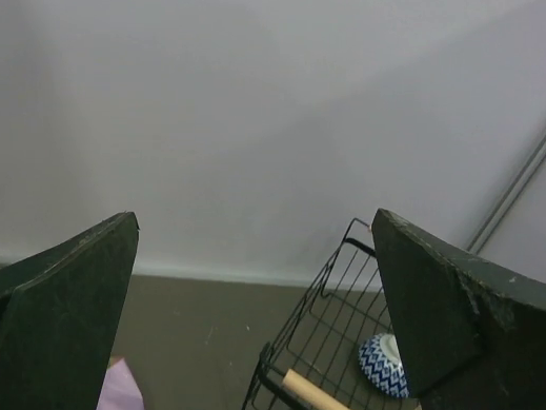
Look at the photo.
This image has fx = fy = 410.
> Is the wooden handle located at (x=295, y=383) less than 10in from where the fingers end?
No.
